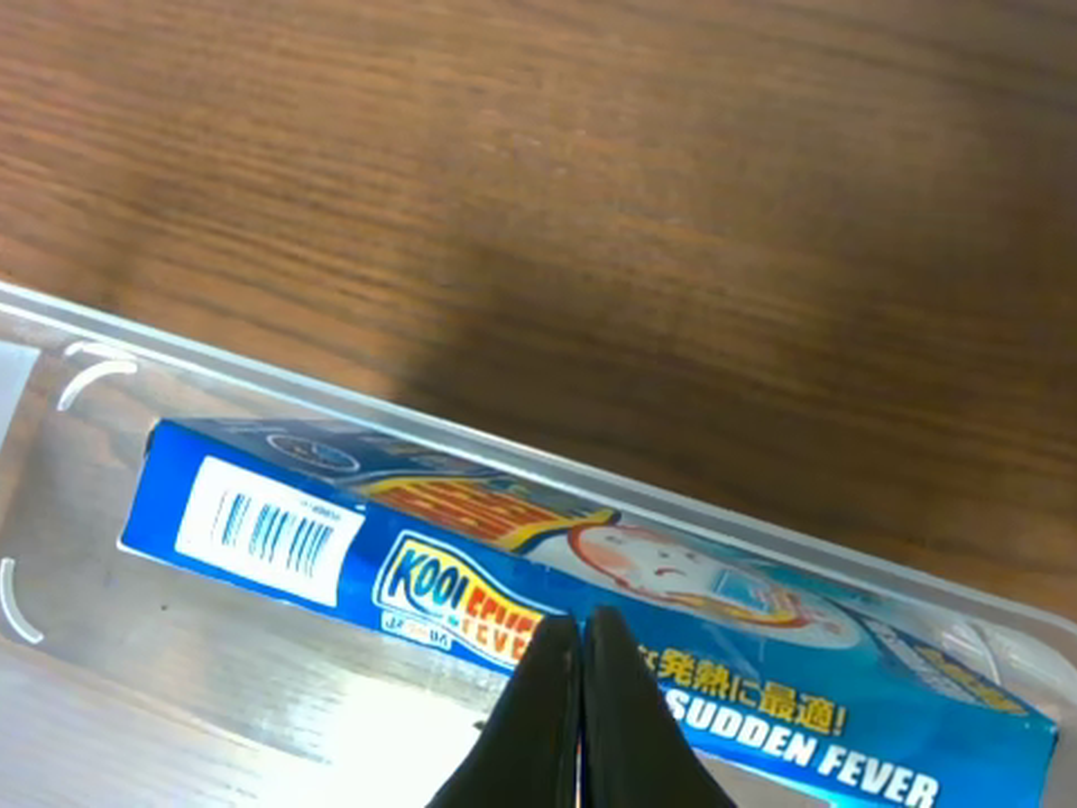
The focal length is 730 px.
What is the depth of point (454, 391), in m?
0.240
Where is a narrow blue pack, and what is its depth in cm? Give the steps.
Position in the image: (319, 512)
Edges: (144, 469), (1047, 761)
Size in the image = sqrt((1047 - 144)^2 + (761 - 469)^2) = 949 px
True size: about 16.5 cm
Distance = focal length * true size / size in the image = 730 * 16.5 / 949 = 12.7 cm
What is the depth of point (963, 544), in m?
0.219
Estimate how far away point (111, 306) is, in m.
0.256
